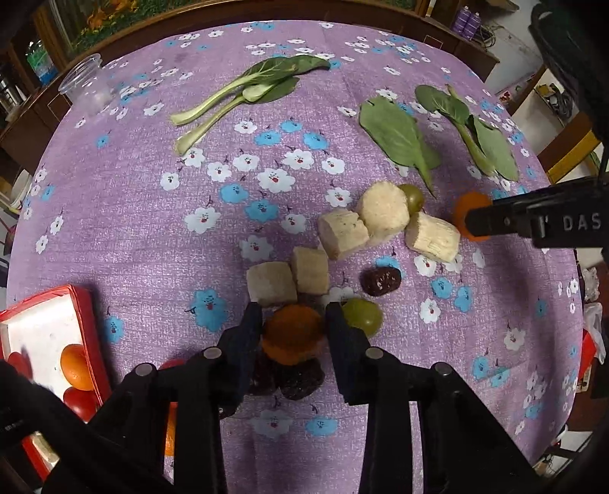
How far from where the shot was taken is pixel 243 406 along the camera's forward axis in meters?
0.12

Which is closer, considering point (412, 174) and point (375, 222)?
point (375, 222)

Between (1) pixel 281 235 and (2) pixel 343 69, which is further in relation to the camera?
(2) pixel 343 69

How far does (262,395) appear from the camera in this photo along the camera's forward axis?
117mm

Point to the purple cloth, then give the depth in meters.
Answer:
[152, 228], 0.159 meters

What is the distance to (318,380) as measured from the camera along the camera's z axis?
0.390ft

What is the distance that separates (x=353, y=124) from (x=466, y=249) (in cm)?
15.3

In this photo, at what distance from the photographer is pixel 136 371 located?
2.42 inches

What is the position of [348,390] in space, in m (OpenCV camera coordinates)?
(0.019, 0.048, 0.067)

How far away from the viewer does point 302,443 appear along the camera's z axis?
0.377ft

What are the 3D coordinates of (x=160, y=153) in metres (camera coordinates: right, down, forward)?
(-0.123, -0.089, 0.181)

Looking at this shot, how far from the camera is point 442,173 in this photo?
0.612ft

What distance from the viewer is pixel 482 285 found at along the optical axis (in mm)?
152

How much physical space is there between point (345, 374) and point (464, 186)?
0.22 meters

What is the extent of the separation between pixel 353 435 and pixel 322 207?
6.48 inches

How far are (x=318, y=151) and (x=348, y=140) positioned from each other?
0.105 ft

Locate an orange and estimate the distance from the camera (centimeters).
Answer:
(292, 333), 11.2 centimeters

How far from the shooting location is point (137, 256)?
0.15 meters

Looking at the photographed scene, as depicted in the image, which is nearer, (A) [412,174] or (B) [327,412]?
(B) [327,412]
